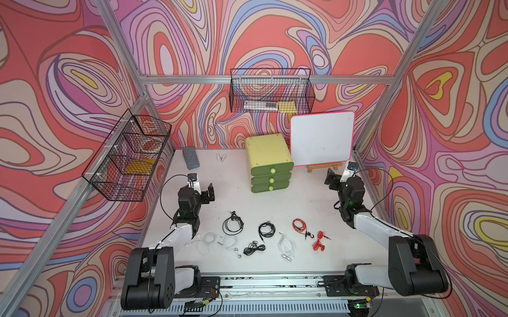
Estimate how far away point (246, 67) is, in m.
0.892
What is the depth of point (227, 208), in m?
0.982
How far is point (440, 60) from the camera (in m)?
0.700
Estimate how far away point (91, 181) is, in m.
0.615
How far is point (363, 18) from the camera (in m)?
0.750
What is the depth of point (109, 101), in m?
0.741
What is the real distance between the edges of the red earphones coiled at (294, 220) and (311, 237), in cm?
10.7
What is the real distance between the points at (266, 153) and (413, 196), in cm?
65.0
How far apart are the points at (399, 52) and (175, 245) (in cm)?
113.4
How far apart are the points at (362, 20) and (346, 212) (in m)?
0.741
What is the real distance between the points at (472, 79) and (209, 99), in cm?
99.8
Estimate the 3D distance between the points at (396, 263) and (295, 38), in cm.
85.8
